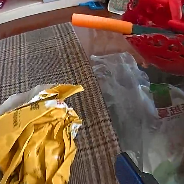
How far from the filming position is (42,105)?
15.6 cm

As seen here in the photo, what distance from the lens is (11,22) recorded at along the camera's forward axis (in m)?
1.254

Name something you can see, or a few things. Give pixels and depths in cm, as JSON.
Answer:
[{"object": "crumpled yellow foil wrapper", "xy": [37, 144], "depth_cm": 15.0}]

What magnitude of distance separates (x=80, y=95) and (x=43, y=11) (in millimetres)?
1254

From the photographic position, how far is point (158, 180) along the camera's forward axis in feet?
0.829

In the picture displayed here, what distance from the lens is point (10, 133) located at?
128mm

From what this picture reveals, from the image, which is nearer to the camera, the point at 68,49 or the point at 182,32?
the point at 182,32

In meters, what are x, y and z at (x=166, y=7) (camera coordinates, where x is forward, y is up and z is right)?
(0.233, 0.125, 0.120)

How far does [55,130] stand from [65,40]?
8.77 inches

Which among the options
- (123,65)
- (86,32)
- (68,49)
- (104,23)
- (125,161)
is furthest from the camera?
(86,32)

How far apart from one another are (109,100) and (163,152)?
0.146 metres

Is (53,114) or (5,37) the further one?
(5,37)

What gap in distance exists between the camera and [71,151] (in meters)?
0.170

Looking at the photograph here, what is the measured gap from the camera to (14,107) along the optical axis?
167 millimetres

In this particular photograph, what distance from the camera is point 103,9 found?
128.5 cm

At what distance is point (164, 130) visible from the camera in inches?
12.55

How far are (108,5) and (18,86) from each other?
1203 millimetres

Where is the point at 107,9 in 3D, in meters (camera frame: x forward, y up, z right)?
(1.283, 0.625, 0.150)
